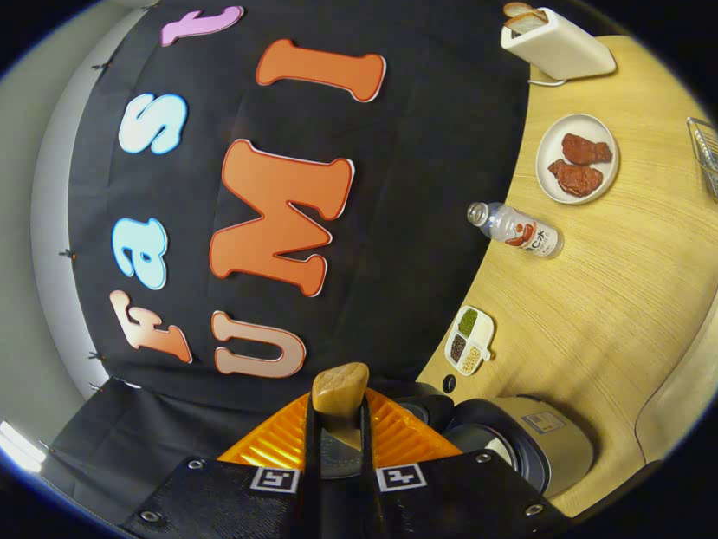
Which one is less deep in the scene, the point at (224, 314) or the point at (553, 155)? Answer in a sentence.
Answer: Looking at the point at (224, 314) and the point at (553, 155), the camera sits closer to the point at (553, 155).
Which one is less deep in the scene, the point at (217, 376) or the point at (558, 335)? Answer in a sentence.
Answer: Looking at the point at (217, 376) and the point at (558, 335), the camera sits closer to the point at (558, 335).
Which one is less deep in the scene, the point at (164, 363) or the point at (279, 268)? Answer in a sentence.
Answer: Looking at the point at (164, 363) and the point at (279, 268), the camera sits closer to the point at (279, 268).
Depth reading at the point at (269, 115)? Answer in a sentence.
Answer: The point at (269, 115) appears at a camera distance of 20.0 inches.
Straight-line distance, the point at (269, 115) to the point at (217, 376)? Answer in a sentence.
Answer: Between the point at (269, 115) and the point at (217, 376), the distance is 36.9 inches.
